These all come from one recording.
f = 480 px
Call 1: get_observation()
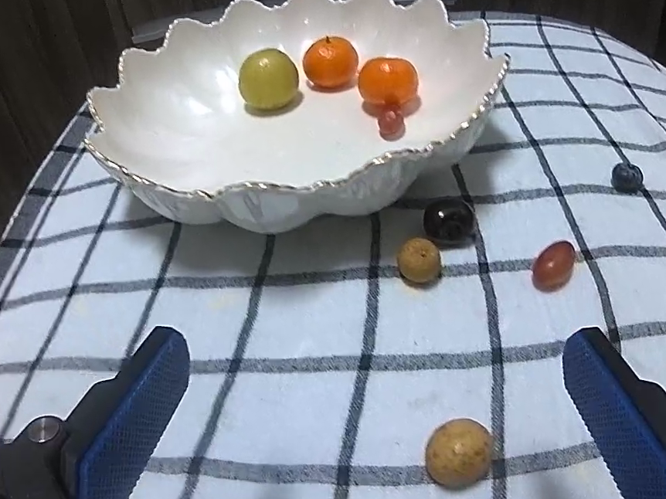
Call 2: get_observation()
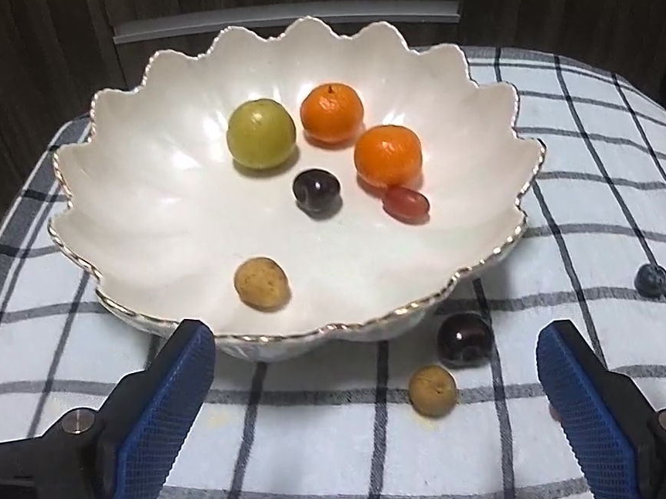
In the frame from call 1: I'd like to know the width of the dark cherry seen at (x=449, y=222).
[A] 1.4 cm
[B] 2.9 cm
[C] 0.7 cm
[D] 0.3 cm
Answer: B
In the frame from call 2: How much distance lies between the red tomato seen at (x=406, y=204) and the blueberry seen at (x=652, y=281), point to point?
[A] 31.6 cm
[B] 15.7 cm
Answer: B
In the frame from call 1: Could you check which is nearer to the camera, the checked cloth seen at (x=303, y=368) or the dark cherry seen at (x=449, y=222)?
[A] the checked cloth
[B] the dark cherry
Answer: A
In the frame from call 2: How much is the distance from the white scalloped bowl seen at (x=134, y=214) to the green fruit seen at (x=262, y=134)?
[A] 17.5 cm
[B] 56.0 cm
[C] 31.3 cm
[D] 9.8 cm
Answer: D
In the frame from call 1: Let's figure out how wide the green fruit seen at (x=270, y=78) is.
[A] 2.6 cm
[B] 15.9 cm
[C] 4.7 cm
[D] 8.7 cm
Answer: C
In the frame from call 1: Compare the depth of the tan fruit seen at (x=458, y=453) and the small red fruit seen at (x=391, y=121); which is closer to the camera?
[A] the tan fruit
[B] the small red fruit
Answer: A
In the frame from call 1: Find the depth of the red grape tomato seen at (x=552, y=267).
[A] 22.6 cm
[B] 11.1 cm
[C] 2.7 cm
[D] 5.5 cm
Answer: A
